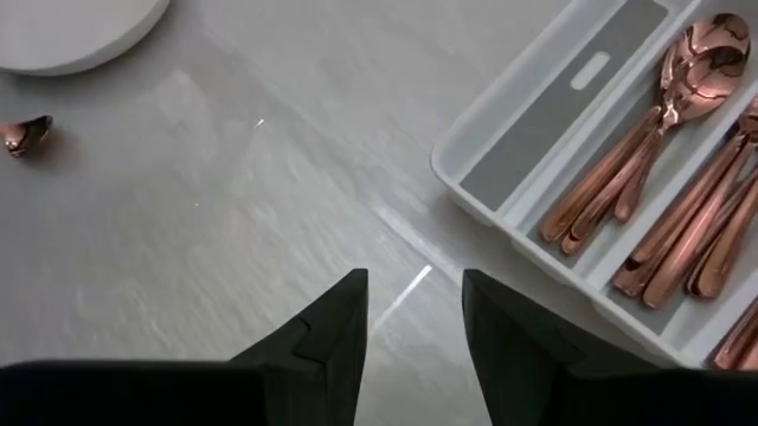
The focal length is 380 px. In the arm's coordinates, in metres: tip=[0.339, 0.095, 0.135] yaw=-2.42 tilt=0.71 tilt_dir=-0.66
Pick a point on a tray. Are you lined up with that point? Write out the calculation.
Tray: pixel (498, 141)
Where the gripper would land if lowered straight down: (433, 317)
Error right in the image ≈ 0.051 m
Error up in the image ≈ 0.123 m
Image right, in the arm's axes = (cos(yaw), sin(yaw)) = (cos(-2.42), sin(-2.42)) = (-0.751, -0.661)
Image up, in the arm's axes = (-sin(yaw), cos(yaw)) = (0.661, -0.751)
Move = error right × image right + error up × image up = 0.051 × (-0.751, -0.661) + 0.123 × (0.661, -0.751) = (0.043, -0.126) m
Target = tip + move = (0.339, 0.095) + (0.043, -0.126) = (0.382, -0.031) m
Length of the move = √(0.043² + (-0.126)²) = 0.133 m
Lined up (within 0.02 m)? 0.133 ≥ 0.02, so no
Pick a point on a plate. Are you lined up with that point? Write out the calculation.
Plate: pixel (71, 28)
Where the gripper would land if lowered straight down: (433, 317)
Error right in the image ≈ -0.331 m
Error up in the image ≈ 0.266 m
Image right, in the arm's axes = (cos(yaw), sin(yaw)) = (cos(-2.42), sin(-2.42)) = (-0.751, -0.661)
Image up, in the arm's axes = (-sin(yaw), cos(yaw)) = (0.661, -0.751)
Move = error right × image right + error up × image up = -0.331 × (-0.751, -0.661) + 0.266 × (0.661, -0.751) = (0.424, 0.019) m
Target = tip + move = (0.339, 0.095) + (0.424, 0.019) = (0.763, 0.114) m
Length of the move = √(0.424² + 0.019²) = 0.424 m
Lined up (within 0.02 m)? 0.424 ≥ 0.02, so no
